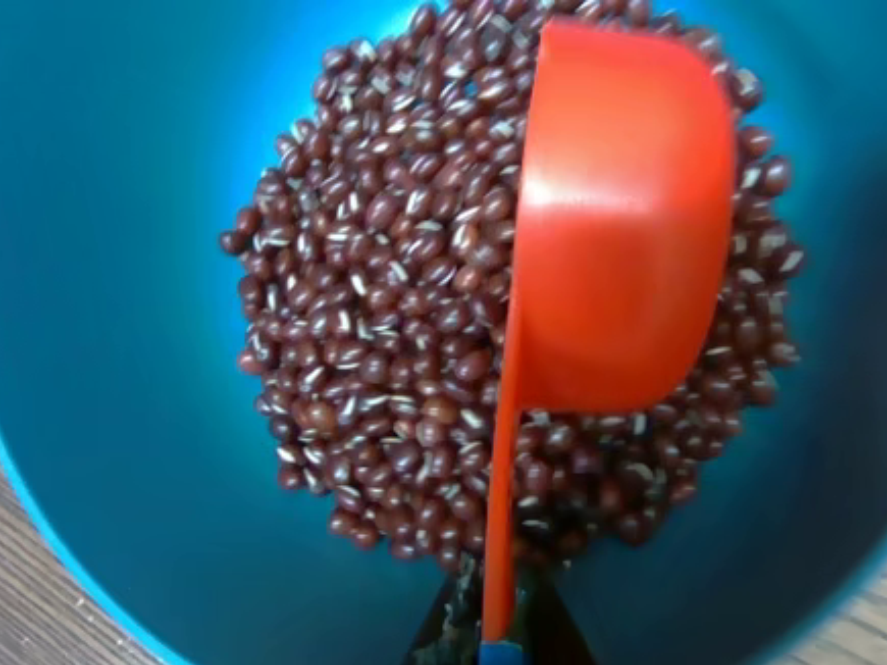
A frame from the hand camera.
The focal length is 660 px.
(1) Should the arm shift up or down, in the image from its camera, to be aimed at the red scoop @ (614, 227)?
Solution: up
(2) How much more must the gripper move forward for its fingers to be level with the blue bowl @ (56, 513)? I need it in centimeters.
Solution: 1.8 centimetres
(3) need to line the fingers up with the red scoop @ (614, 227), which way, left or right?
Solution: right
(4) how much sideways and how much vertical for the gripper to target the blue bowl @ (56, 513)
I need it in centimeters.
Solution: left: 7.8 centimetres, then up: 0.2 centimetres
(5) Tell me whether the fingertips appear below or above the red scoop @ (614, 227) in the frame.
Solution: below
